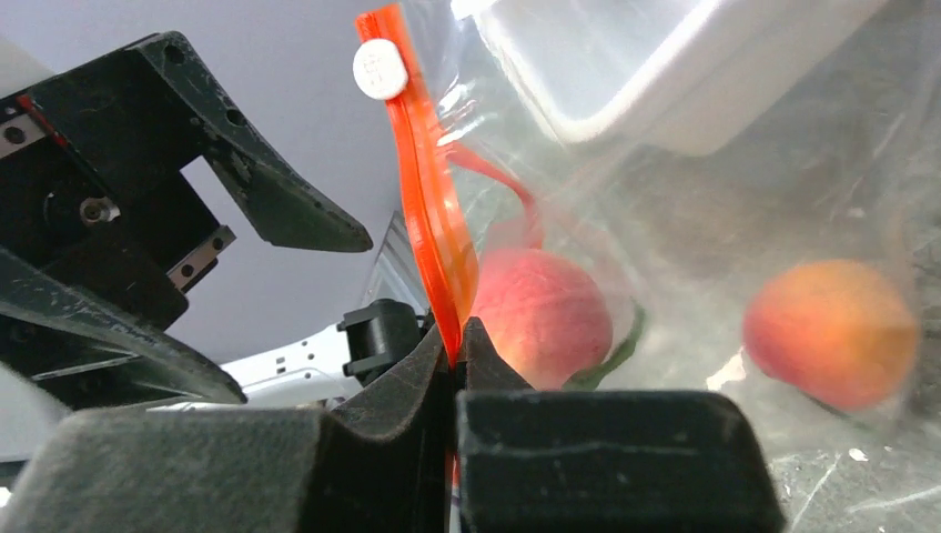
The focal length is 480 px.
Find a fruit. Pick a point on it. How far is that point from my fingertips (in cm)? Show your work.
Where the fingertips would meet: pixel (460, 325), depth: about 14.9 cm
Fruit: pixel (831, 332), depth: about 27.6 cm
Forward = object depth - fingertip depth = 27.6 - 14.9 = 12.7 cm
Right of the fingertips: about 21.0 cm
Down from the fingertips: about 2.1 cm
Straight-line distance = sqrt(forward^2 + right^2 + down^2) = sqrt(12.7^2 + 21.0^2 + 2.1^2) = 24.6 cm
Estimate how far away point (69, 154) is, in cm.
17.9
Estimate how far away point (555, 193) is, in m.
0.423
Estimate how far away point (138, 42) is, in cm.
19.4
